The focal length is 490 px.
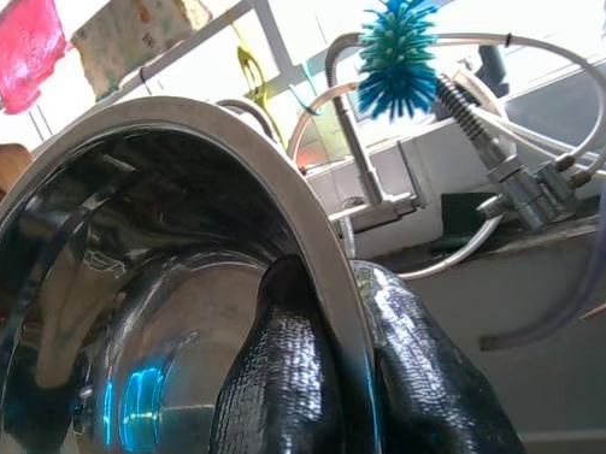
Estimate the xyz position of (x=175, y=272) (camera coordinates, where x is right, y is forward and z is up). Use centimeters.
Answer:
(-4.2, 15.4, -1.5)

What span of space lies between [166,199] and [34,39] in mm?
780

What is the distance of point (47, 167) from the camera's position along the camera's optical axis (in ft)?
0.41

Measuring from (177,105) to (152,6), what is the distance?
646mm

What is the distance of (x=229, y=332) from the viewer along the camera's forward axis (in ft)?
0.47

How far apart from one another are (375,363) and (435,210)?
513 mm

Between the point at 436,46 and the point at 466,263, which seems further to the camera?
the point at 466,263

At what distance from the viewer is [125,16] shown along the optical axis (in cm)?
67.2

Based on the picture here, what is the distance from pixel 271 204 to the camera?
82mm

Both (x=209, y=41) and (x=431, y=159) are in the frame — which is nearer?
(x=431, y=159)

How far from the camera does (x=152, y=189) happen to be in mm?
134

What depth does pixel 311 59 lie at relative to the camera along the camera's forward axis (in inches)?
23.38

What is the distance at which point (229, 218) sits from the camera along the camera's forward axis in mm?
134

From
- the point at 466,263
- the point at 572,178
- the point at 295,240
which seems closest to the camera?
the point at 295,240

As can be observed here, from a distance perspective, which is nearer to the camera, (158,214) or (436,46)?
(158,214)

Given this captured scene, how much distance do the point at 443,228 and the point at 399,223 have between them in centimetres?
5.1

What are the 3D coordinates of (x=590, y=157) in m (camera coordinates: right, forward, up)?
(0.206, 0.351, 0.050)

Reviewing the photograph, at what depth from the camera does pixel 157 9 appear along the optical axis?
652mm

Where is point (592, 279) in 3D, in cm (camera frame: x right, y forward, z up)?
(27.0, 45.5, -5.0)

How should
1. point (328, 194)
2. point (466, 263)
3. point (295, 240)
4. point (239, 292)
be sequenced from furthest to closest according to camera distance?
1. point (328, 194)
2. point (466, 263)
3. point (239, 292)
4. point (295, 240)

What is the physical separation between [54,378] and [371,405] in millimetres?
128

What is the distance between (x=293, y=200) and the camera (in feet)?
0.25
